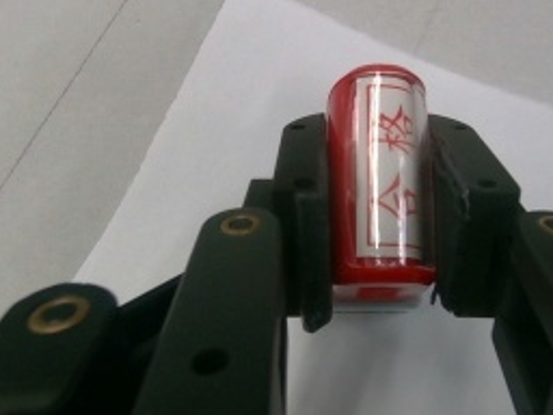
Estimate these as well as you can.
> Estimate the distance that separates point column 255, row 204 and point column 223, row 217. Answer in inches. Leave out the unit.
0.4
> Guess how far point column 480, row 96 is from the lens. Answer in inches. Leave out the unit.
5.1
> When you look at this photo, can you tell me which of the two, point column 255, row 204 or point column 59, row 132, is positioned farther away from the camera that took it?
point column 59, row 132
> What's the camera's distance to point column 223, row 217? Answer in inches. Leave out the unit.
3.3
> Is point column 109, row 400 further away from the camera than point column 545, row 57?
nope
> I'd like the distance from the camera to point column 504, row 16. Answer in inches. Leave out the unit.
5.5
